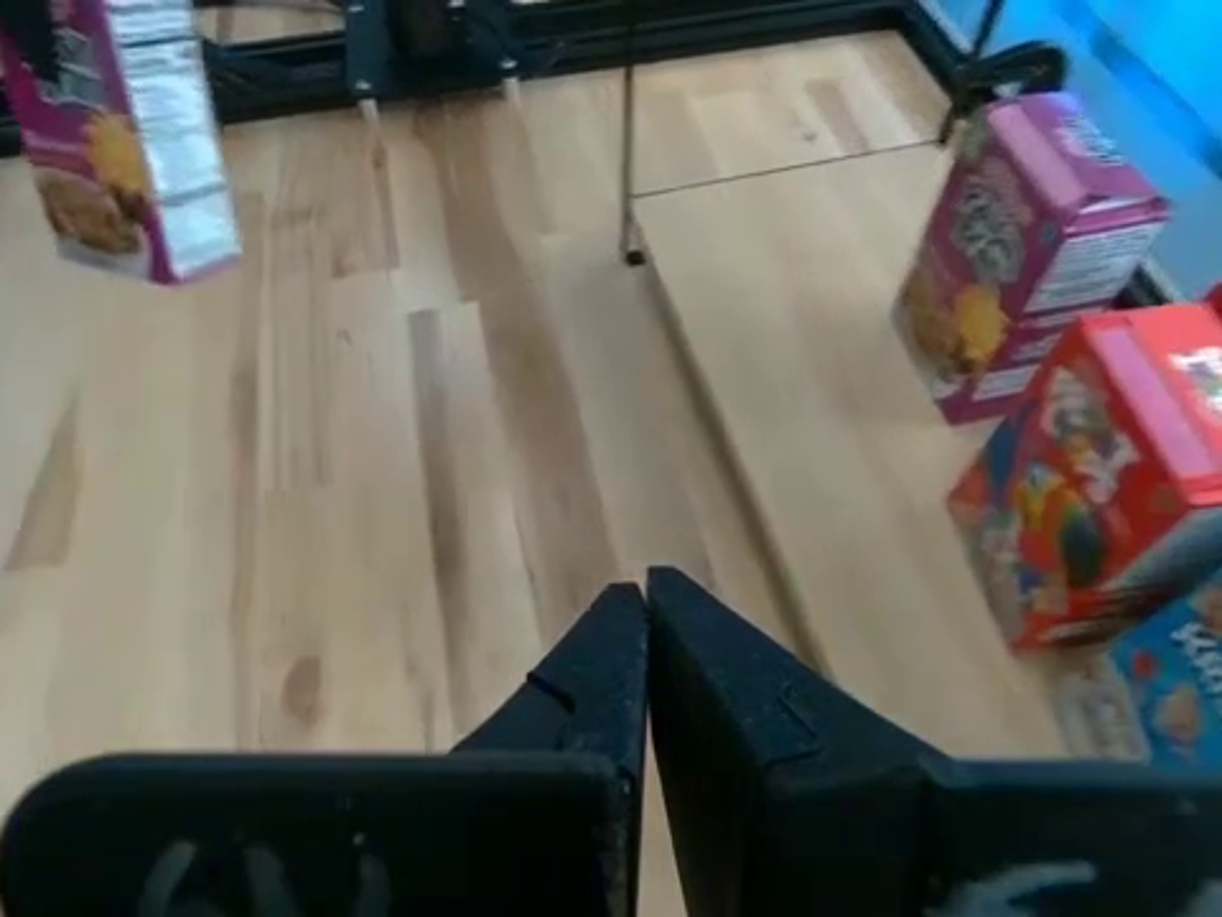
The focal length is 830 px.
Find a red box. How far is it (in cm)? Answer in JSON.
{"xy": [1146, 462], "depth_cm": 24.1}
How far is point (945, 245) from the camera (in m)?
0.364
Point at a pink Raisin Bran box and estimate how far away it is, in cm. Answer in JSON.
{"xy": [1050, 212], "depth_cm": 29.7}
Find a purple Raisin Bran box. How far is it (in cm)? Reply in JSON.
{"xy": [118, 123], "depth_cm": 32.8}
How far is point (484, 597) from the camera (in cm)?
39.8
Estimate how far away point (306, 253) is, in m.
0.536
